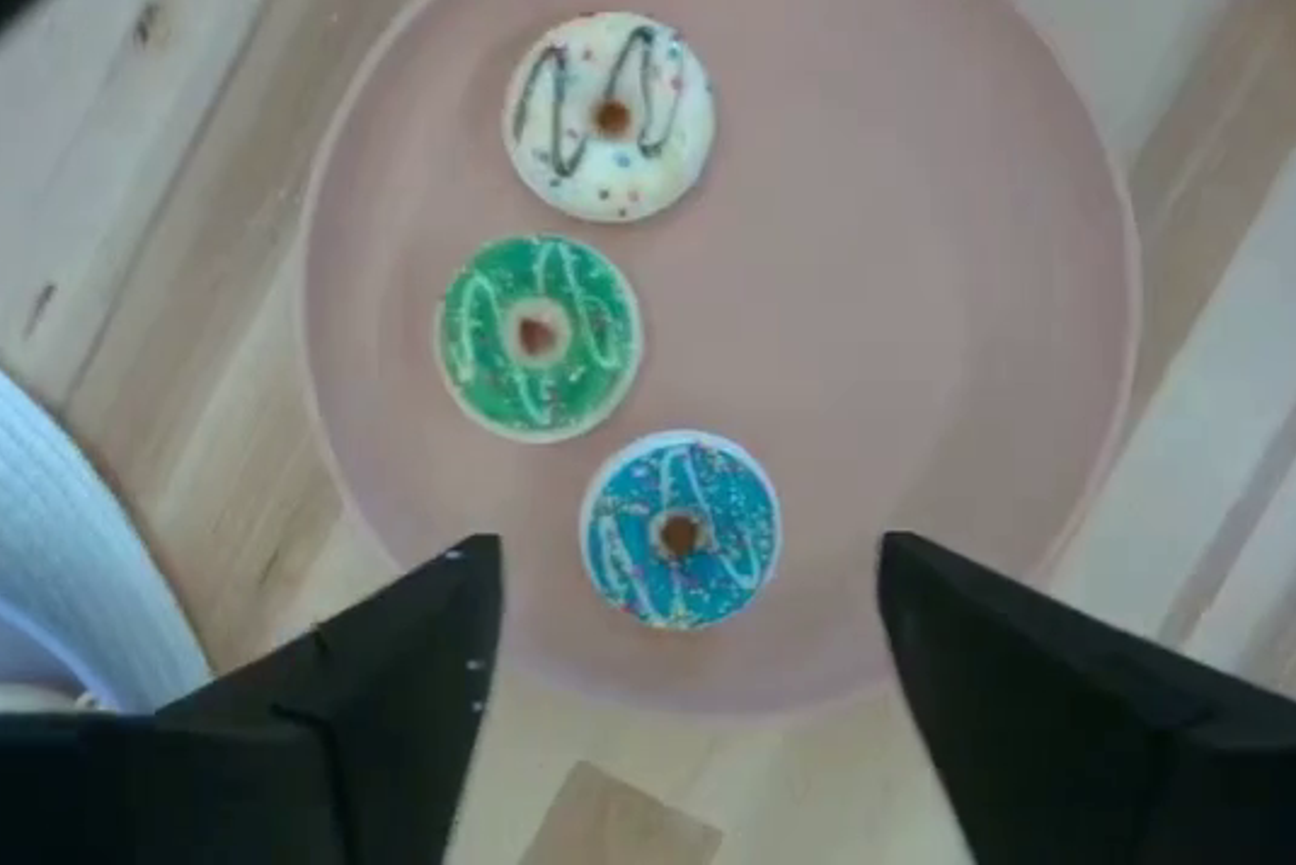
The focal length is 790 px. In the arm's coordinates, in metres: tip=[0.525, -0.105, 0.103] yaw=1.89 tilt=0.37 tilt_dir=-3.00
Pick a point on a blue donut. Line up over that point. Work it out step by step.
Blue donut: pixel (681, 478)
Where the gripper would land: (646, 522)
Offset right in the image ≈ 0.009 m
Offset up in the image ≈ 0.011 m
Image right, in the arm's axes = (cos(yaw), sin(yaw)) = (cos(1.89), sin(1.89)) = (-0.314, 0.949)
Image up, in the arm's axes = (-sin(yaw), cos(yaw)) = (-0.949, -0.314)
Move = offset right · image right + offset up · image up = 0.009 · (-0.314, 0.949) + 0.011 · (-0.949, -0.314) = (-0.013, 0.005) m
Goal = tip + move = (0.525, -0.105) + (-0.013, 0.005) = (0.512, -0.100) m
Length of the move = √((-0.013)² + 0.005²) = 0.014 m
Lined up before moving (within 0.02 m)? 0.014 < 0.02, so yes
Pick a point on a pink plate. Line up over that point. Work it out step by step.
Pink plate: pixel (880, 275)
Where the gripper would land: (646, 522)
Offset right in the image ≈ 0.061 m
Offset up in the image ≈ 0.062 m
Image right, in the arm's axes = (cos(yaw), sin(yaw)) = (cos(1.89), sin(1.89)) = (-0.314, 0.949)
Image up, in the arm's axes = (-sin(yaw), cos(yaw)) = (-0.949, -0.314)
Move = offset right · image right + offset up · image up = 0.061 · (-0.314, 0.949) + 0.062 · (-0.949, -0.314) = (-0.078, 0.038) m
Goal = tip + move = (0.525, -0.105) + (-0.078, 0.038) = (0.447, -0.067) m
Length of the move = √((-0.078)² + 0.038²) = 0.087 m
Lined up before moving (within 0.02 m)? 0.087 ≥ 0.02, so no
